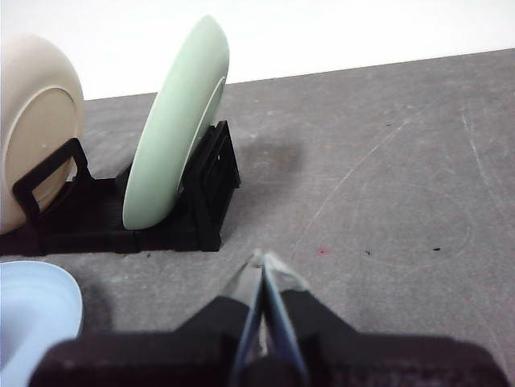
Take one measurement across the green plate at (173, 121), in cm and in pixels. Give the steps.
Actual size ≈ 17.6 cm
Opposite edges: (127, 229), (222, 30)
Apparent size = √((222 − 127)² + (229 − 30)²) = 221 px
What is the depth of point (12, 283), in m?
0.314
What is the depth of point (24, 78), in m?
0.301
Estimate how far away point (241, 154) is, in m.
0.483
